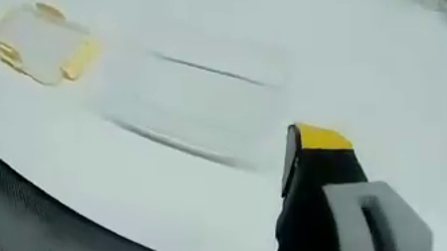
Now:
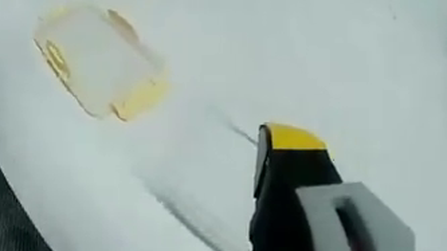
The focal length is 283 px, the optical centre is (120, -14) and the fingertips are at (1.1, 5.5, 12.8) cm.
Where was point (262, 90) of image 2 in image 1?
[183, 26]
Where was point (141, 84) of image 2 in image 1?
[78, 49]
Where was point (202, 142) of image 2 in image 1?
[140, 75]
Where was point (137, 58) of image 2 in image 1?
[69, 33]
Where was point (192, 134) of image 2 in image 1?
[130, 72]
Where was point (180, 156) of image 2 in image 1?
[125, 89]
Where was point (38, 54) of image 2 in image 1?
out of view
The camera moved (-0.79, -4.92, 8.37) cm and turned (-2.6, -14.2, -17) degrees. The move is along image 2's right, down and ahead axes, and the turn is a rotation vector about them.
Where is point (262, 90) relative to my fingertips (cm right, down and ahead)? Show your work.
In image 1: (183, 26)
Lens distortion: too large to triangulate
Depth by eye: about 28.8 cm
Right of the camera: about 16.8 cm
Down from the camera: about 12.3 cm
Offset = (right, down, depth) - fingertips = (16.8, 12.3, 28.8) - (1.1, 5.5, 12.8) = (15.7, 6.8, 16.0) cm
Is that point where the fingertips would close? no
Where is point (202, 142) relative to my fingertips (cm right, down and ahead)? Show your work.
In image 1: (140, 75)
Lens distortion: too large to triangulate
Depth by eye: about 24.6 cm
Right of the camera: about 8.3 cm
Down from the camera: about 15.8 cm
Offset = (right, down, depth) - fingertips = (8.3, 15.8, 24.6) - (1.1, 5.5, 12.8) = (7.2, 10.3, 11.8) cm
Is that point where the fingertips would close? no
